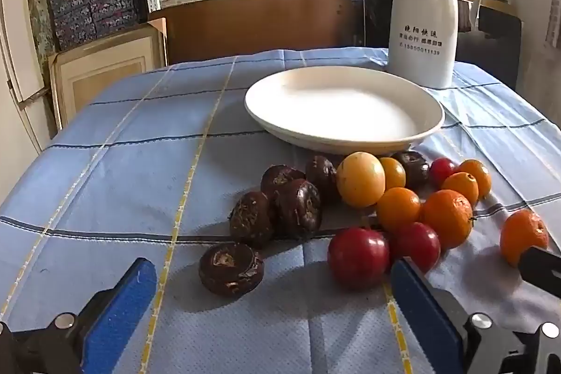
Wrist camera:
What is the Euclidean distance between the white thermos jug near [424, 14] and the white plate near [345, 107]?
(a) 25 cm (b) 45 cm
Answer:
a
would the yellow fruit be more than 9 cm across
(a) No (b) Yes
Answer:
a
